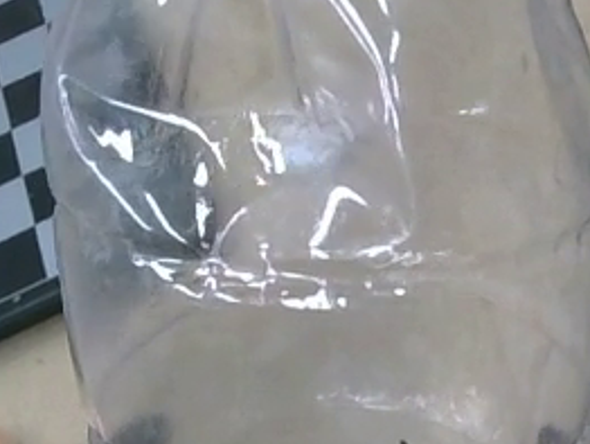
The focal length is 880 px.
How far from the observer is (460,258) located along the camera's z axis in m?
0.082

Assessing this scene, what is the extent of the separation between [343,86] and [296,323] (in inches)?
0.89

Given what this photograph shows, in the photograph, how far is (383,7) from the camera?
84 mm

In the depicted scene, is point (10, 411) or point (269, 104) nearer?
point (269, 104)

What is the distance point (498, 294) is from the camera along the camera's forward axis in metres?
0.084

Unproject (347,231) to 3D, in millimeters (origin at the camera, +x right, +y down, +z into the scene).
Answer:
(5, 1, 82)

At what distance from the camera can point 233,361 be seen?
0.083 m

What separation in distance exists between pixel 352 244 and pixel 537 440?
29mm

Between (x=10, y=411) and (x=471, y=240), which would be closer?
(x=471, y=240)

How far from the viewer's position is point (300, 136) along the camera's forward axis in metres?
0.083

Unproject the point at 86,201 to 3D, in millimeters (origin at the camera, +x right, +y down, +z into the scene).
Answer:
(-20, -2, 89)

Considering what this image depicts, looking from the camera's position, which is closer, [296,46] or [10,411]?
[296,46]

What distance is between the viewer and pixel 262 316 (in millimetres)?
82

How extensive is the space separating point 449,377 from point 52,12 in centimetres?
51.5

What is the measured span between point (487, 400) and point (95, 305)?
40mm

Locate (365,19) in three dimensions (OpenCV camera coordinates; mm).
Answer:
(7, -19, 84)

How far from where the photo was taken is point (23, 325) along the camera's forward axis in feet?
1.447

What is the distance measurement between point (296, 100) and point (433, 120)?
0.013m

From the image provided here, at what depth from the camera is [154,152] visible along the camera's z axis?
0.281 feet

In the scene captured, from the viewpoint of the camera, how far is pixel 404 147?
8.3 centimetres
